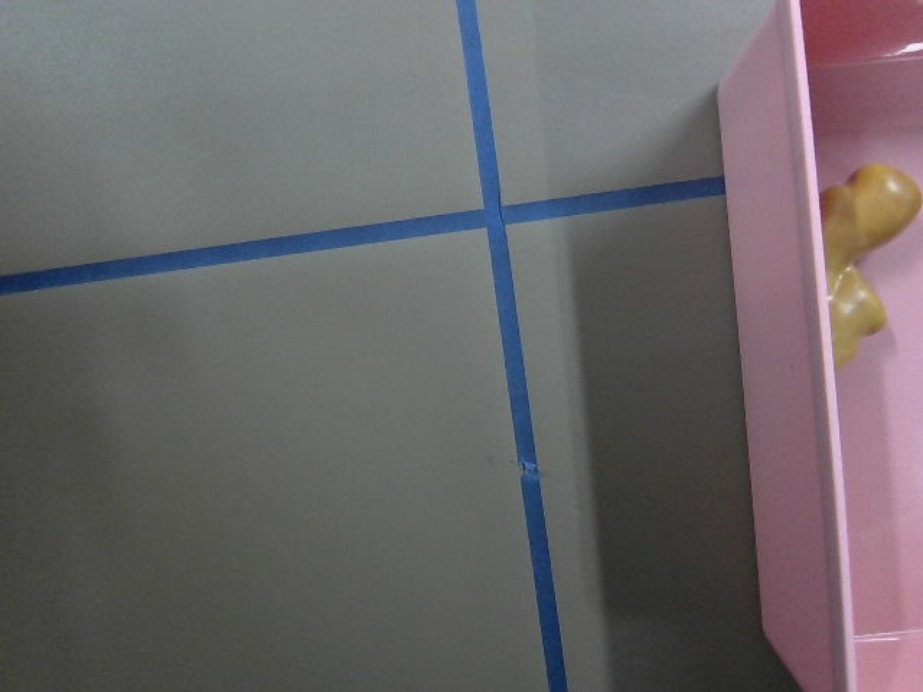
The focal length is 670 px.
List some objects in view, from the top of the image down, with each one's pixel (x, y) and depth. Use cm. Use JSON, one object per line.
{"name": "blue tape", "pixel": [478, 88], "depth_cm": 34.9}
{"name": "pink plastic box", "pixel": [824, 91], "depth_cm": 34.1}
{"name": "blue tape", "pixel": [620, 199], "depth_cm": 34.9}
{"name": "yellow ginger root", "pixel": [860, 215], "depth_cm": 31.1}
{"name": "blue tape", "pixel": [473, 219], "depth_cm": 35.1}

